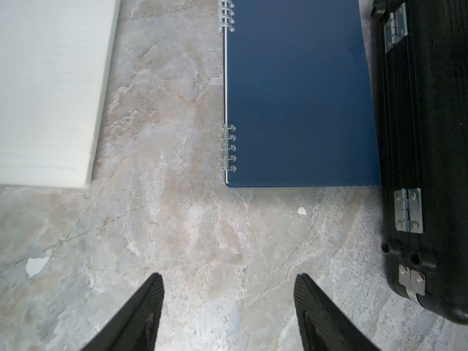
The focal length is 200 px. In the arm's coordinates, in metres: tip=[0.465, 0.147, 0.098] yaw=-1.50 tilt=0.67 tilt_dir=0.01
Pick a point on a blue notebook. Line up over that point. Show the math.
Blue notebook: at (300, 130)
Spot straight below the gripper: (220, 252)
Gap right in the image ≈ 0.082 m
Gap up in the image ≈ 0.114 m
Image right, in the arm's axes = (cos(yaw), sin(yaw)) = (cos(-1.50), sin(-1.50)) = (0.071, -0.997)
Image up, in the arm's axes = (-sin(yaw), cos(yaw)) = (0.997, 0.071)
Move = gap right · image right + gap up · image up = 0.082 · (0.071, -0.997) + 0.114 · (0.997, 0.071) = (0.119, -0.074) m
Target = tip + move = (0.465, 0.147) + (0.119, -0.074) = (0.584, 0.073) m
Length of the move = √(0.119² + (-0.074)²) = 0.140 m
Lined up to begin with (within 0.02 m)? 0.140 ≥ 0.02, so no
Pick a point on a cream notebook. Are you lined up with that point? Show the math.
Cream notebook: at (25, 87)
Spot straight below the gripper: (220, 252)
Gap right in the image ≈ -0.202 m
Gap up in the image ≈ 0.150 m
Image right, in the arm's axes = (cos(yaw), sin(yaw)) = (cos(-1.50), sin(-1.50)) = (0.071, -0.997)
Image up, in the arm's axes = (-sin(yaw), cos(yaw)) = (0.997, 0.071)
Move = gap right · image right + gap up · image up = -0.202 · (0.071, -0.997) + 0.150 · (0.997, 0.071) = (0.135, 0.212) m
Target = tip + move = (0.465, 0.147) + (0.135, 0.212) = (0.600, 0.359) m
Length of the move = √(0.135² + 0.212²) = 0.251 m
Lined up (within 0.02 m)? 0.251 ≥ 0.02, so no
